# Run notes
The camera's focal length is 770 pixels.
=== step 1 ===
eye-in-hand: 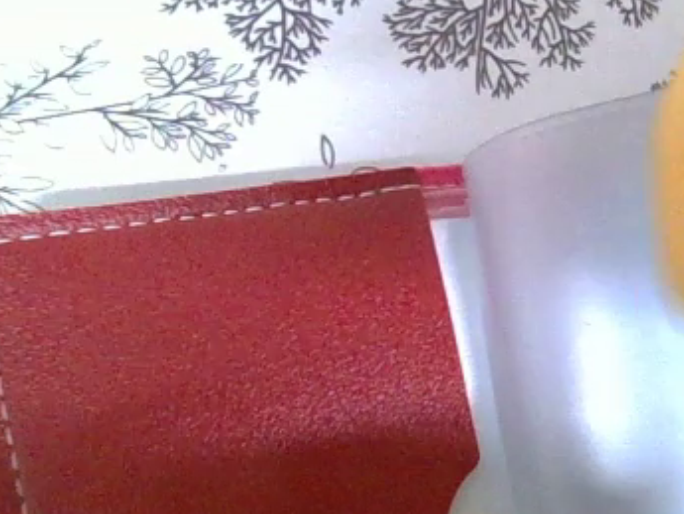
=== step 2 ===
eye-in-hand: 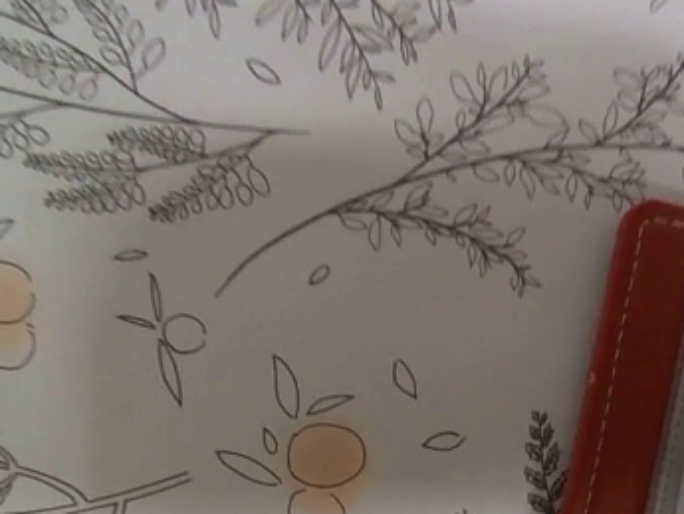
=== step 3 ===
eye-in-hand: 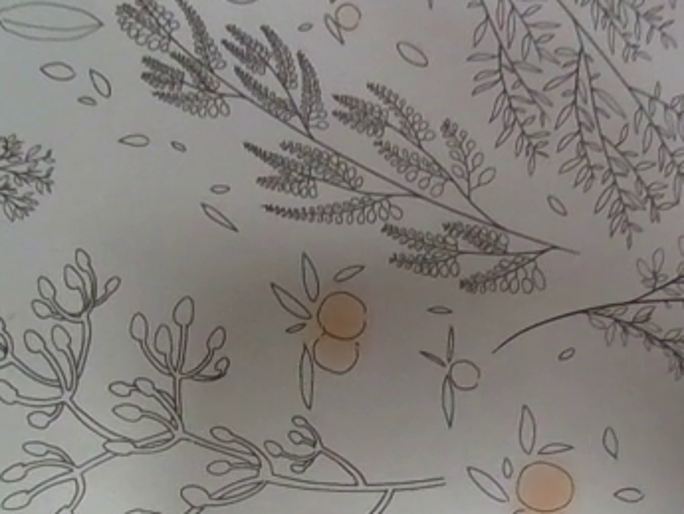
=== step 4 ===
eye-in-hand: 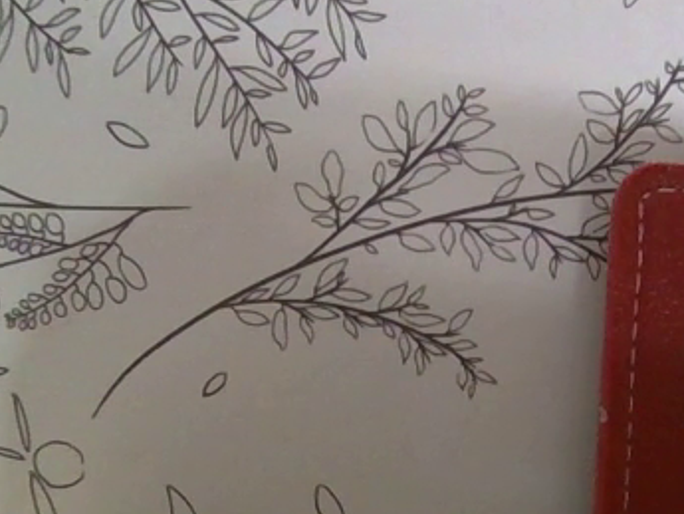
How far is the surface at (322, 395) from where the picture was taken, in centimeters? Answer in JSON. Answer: {"result_cm": 10.1}
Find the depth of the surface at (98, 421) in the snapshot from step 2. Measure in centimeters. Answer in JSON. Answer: {"result_cm": 13.0}
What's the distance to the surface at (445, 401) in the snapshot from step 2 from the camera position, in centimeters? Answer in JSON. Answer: {"result_cm": 12.7}
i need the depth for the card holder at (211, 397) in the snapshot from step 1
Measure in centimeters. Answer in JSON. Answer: {"result_cm": 10.2}
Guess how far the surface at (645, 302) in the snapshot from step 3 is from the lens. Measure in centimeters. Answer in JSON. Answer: {"result_cm": 17.0}
